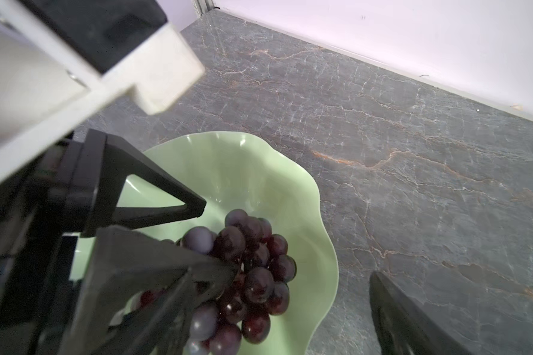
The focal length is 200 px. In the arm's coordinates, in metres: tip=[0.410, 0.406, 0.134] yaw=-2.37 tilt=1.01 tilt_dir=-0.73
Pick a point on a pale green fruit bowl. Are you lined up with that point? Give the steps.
Pale green fruit bowl: at (229, 165)
Going straight down, the gripper lands at: (286, 288)
Error right in the image ≈ -0.064 m
Error up in the image ≈ 0.113 m
Image right, in the arm's axes = (cos(yaw), sin(yaw)) = (cos(-2.37), sin(-2.37)) = (-0.717, -0.697)
Image up, in the arm's axes = (-sin(yaw), cos(yaw)) = (0.697, -0.717)
Move = error right × image right + error up × image up = -0.064 × (-0.717, -0.697) + 0.113 × (0.697, -0.717) = (0.125, -0.036) m
New position = tip + move = (0.410, 0.406) + (0.125, -0.036) = (0.535, 0.370) m
Length of the move = √(0.125² + (-0.036)²) = 0.130 m
Lined up (within 0.02 m)? 0.130 ≥ 0.02, so no
